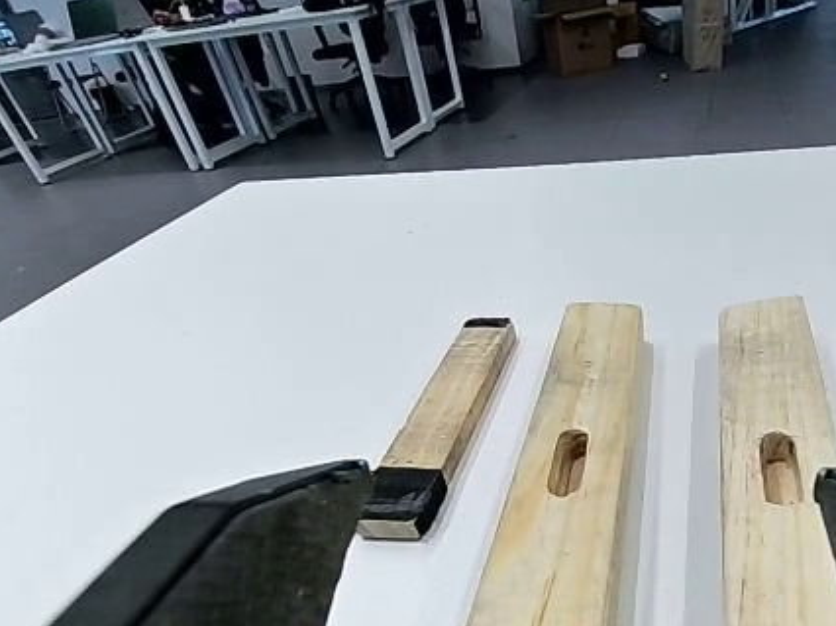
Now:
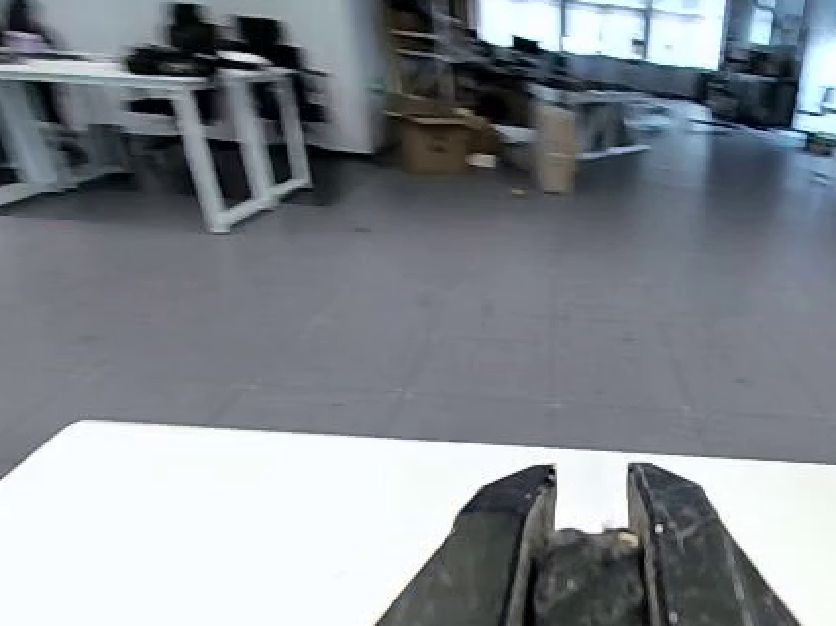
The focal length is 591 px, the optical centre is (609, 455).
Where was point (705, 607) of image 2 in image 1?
on the gripper
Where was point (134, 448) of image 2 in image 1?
[289, 192]
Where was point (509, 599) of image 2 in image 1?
on the gripper
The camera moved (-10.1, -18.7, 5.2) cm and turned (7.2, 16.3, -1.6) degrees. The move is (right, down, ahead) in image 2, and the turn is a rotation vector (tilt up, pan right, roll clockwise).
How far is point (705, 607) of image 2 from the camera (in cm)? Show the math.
Same point in image 1: it moves with the camera, so can't triangulate
Depth ≈ 6.1 cm
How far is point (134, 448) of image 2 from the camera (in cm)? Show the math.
Same point in image 1: (289, 192)
Lens distortion: small
Without the rotation = (289, 192) rotated by (-7.2, -16.3, 1.6) degrees = (60, 217)
Disparity in y = 217 − 448 = -231 px
Pixels from centre = 217 − 455 = -238 px
Depth = (focal length × move down − pixels from centre × move ahead) ÷ disparity = (591 × (-18.7) − (-238) × 5.2) ÷ (-231) = (-11051.7 − (-1237.6)) ÷ (-231) = -9814.1 ÷ (-231) = 42.5 cm
